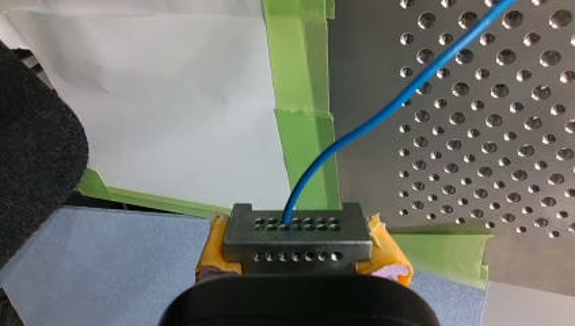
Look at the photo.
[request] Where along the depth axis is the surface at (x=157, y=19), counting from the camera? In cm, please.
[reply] 28.5 centimetres.
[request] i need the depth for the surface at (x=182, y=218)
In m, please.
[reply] 0.454 metres.
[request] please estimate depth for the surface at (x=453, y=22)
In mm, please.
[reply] 213 millimetres.
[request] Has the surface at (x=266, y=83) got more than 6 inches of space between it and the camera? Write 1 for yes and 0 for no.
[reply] 1
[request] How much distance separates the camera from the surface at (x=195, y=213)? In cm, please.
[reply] 44.6 centimetres.
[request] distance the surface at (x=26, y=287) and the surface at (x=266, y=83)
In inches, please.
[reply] 20.3 inches.
